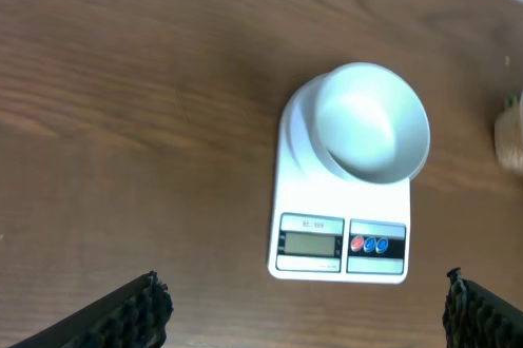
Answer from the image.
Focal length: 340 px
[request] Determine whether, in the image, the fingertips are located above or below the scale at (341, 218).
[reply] below
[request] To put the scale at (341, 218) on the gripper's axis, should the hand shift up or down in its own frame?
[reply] down
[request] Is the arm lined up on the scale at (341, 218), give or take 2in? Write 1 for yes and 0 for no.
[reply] 0
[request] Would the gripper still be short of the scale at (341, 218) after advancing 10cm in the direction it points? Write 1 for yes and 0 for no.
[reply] 1
